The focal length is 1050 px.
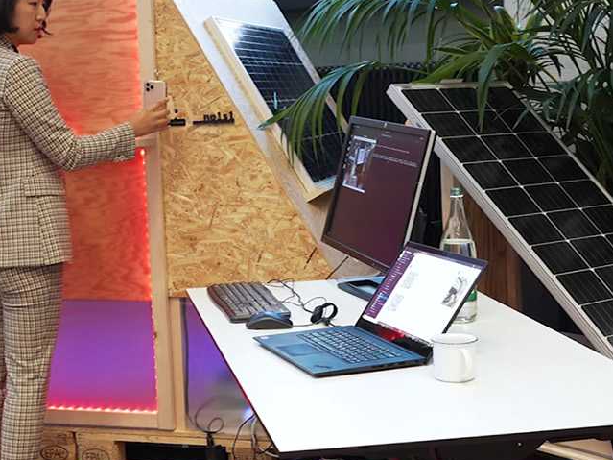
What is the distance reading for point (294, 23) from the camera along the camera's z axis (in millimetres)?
6108

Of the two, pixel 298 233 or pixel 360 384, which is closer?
pixel 360 384

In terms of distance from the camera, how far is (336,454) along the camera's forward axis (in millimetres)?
1808

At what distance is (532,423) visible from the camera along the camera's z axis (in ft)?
6.30

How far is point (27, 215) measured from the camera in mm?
3138

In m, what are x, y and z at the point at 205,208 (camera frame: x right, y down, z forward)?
(-0.34, -0.07, 3.54)

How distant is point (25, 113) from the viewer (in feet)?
10.1

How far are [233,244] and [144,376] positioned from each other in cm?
62

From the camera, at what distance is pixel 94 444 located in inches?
146

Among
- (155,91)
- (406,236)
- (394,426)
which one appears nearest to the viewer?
(394,426)

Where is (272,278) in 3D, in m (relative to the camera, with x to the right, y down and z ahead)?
(-0.11, 0.16, 3.52)

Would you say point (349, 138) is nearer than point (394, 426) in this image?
No

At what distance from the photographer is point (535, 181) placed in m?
3.21

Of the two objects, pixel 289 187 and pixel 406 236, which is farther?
pixel 289 187

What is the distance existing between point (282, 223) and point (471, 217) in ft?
2.03

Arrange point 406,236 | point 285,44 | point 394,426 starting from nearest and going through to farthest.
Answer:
point 394,426
point 406,236
point 285,44

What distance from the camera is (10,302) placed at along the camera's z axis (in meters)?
3.21

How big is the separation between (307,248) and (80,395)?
104 centimetres

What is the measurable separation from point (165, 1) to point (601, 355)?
1863 millimetres

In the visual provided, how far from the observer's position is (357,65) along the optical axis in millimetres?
3373

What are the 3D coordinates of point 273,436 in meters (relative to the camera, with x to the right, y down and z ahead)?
(-0.06, 0.36, 1.86)

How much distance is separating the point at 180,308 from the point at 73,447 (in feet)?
2.16

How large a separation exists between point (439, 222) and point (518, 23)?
90cm
